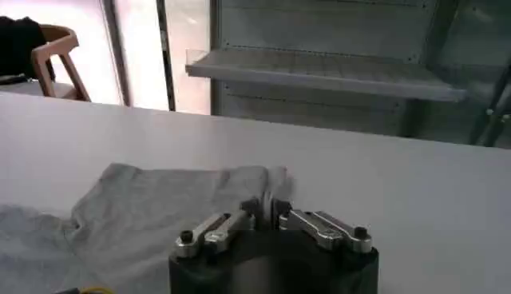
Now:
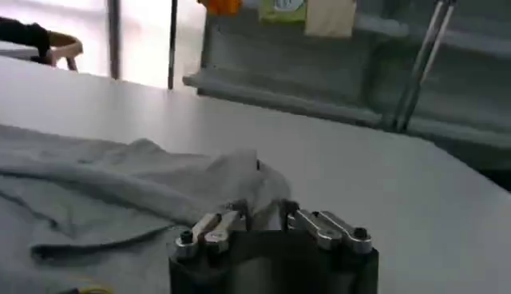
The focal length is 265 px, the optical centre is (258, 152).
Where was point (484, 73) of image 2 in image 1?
out of view
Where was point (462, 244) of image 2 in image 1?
out of view
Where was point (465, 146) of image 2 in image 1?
out of view
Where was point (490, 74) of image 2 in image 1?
out of view
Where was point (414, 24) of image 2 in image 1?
out of view
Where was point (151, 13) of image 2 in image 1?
out of view
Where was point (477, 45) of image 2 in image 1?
out of view
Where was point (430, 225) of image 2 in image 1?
out of view
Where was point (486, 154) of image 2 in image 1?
out of view
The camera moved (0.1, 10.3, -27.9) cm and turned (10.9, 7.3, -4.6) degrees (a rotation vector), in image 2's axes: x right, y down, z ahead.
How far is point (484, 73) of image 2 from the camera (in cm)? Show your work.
Match in image 1: out of view, so can't triangulate
Depth by eye ≈ 138.6 cm
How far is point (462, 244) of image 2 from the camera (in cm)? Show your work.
Match in image 1: out of view, so can't triangulate
Depth by eye ≈ 26.6 cm
